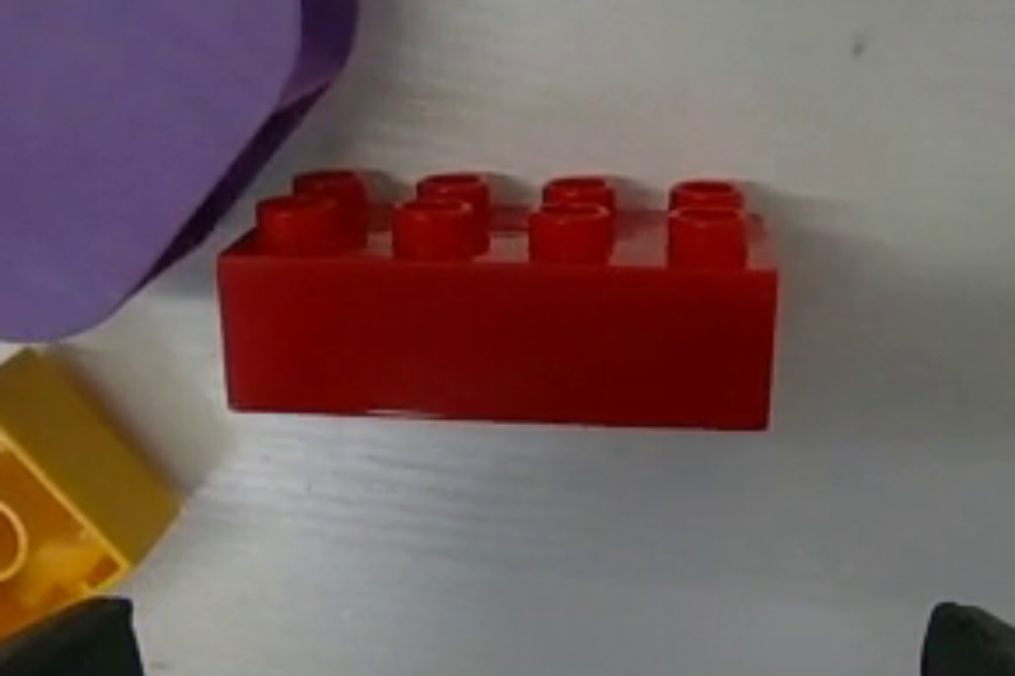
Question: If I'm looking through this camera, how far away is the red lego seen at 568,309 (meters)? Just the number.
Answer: 0.155

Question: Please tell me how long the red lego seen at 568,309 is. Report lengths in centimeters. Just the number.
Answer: 6.3

